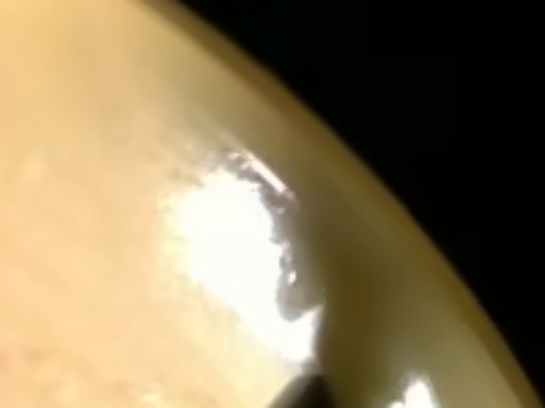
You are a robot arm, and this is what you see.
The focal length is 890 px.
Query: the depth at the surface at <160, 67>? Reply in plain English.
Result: About 9 cm from the camera.
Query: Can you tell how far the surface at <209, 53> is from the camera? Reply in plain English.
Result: Close to 9 cm.
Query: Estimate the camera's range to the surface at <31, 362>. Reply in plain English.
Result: About 11 cm from the camera.
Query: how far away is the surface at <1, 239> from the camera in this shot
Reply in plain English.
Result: Estimated at 11 cm.
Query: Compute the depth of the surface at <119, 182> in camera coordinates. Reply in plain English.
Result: About 10 cm.
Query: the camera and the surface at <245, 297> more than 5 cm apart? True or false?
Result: True
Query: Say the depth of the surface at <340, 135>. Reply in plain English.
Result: The camera is 9 cm from the surface at <340, 135>.
